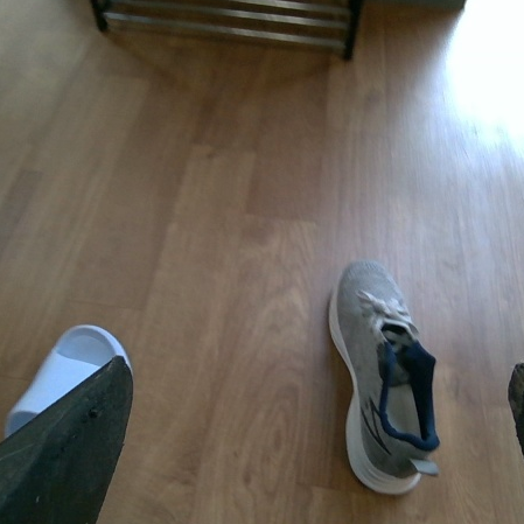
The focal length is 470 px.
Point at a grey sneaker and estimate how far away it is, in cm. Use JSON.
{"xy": [390, 430], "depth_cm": 42.3}
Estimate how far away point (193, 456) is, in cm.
50.8
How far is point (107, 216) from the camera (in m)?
0.665
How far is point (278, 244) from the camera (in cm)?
65.1
